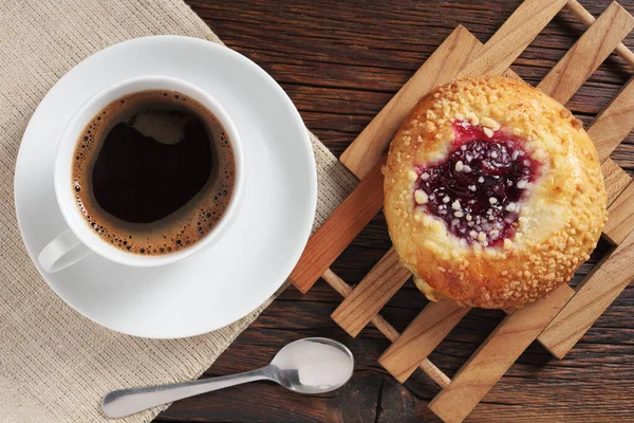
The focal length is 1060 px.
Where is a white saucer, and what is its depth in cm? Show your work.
Location: (243, 241)
Opposite edges: (150, 336), (216, 44)
Apparent size = sqrt((216 - 150)^2 + (336 - 44)^2) = 299 px
Actual size ≈ 14.3 cm
Distance = focal length * actual size / apparent size = 1060 * 14.3 / 299 = 50.7 cm
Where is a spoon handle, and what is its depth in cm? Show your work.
Location: (173, 392)
Opposite edges: (101, 407), (271, 371)
Apparent size = sqrt((271 - 101)^2 + (407 - 371)^2) = 174 px
Actual size ≈ 9.0 cm
Distance = focal length * actual size / apparent size = 1060 * 9.0 / 174 = 54.8 cm
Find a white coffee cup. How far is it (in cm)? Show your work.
Location: (66, 194)
Opposite edges: (49, 270), (201, 90)
Apparent size = sqrt((201 - 49)^2 + (270 - 90)^2) = 236 px
Actual size ≈ 10.7 cm
Distance = focal length * actual size / apparent size = 1060 * 10.7 / 236 = 48.1 cm
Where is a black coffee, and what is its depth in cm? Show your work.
Location: (154, 172)
Opposite edges: (112, 242), (194, 100)
Apparent size = sqrt((194 - 112)^2 + (242 - 100)^2) = 164 px
Actual size ≈ 7.8 cm
Distance = focal length * actual size / apparent size = 1060 * 7.8 / 164 = 50.4 cm
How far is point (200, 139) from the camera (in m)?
0.502
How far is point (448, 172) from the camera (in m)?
0.507
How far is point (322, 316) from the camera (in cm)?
56.8
